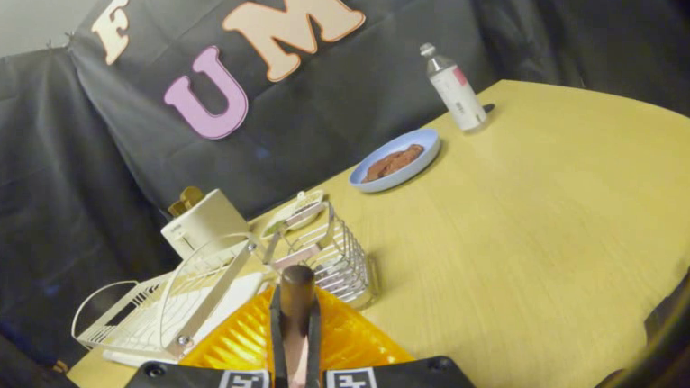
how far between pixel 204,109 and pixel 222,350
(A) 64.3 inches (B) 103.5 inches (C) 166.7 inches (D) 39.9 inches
D
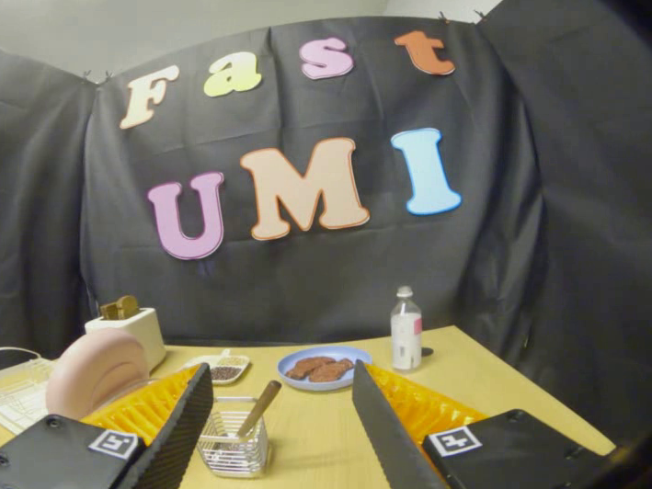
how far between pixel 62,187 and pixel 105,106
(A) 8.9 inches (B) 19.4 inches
B
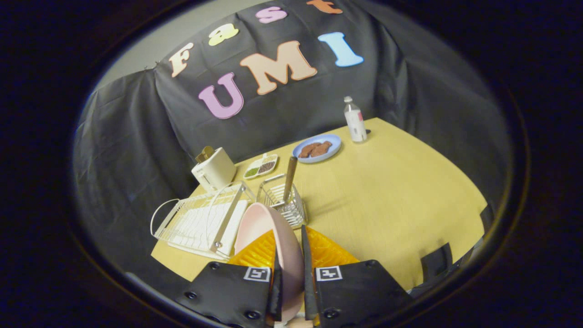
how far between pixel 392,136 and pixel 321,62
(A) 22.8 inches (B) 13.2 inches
A
